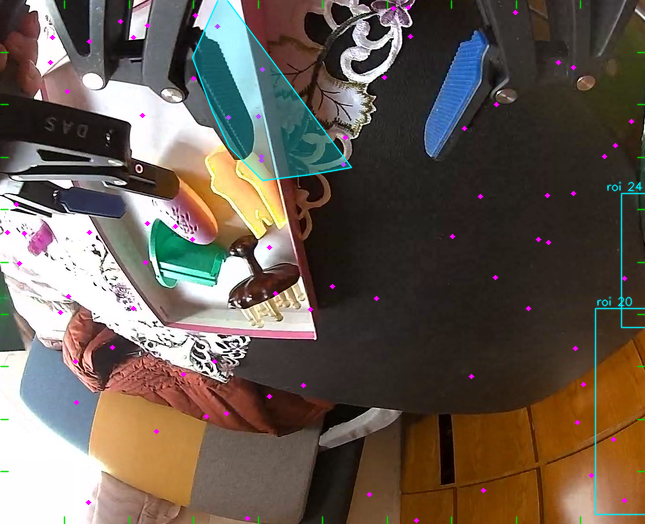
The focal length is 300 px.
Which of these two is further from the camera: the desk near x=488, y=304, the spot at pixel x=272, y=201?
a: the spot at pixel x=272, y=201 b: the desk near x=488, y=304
b
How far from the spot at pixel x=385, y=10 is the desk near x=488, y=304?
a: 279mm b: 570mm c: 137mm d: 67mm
a
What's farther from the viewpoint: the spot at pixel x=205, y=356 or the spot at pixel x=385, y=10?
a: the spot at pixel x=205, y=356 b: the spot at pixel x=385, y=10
a
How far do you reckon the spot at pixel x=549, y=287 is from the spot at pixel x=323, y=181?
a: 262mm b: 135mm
a
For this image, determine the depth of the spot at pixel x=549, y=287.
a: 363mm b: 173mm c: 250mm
c
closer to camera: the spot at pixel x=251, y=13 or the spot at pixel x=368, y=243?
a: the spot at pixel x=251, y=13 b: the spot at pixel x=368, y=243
a
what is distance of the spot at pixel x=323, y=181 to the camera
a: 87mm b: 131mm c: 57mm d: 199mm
d
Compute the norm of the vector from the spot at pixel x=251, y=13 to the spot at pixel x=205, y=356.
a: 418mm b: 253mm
a
